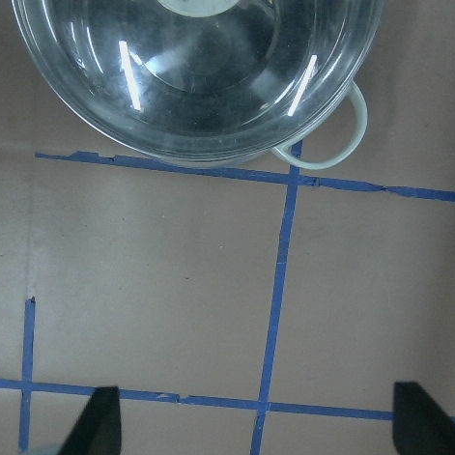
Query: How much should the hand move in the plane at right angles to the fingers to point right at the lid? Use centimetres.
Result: 2.5 cm left and 16.3 cm up
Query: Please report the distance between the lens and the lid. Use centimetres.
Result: 39.5 cm
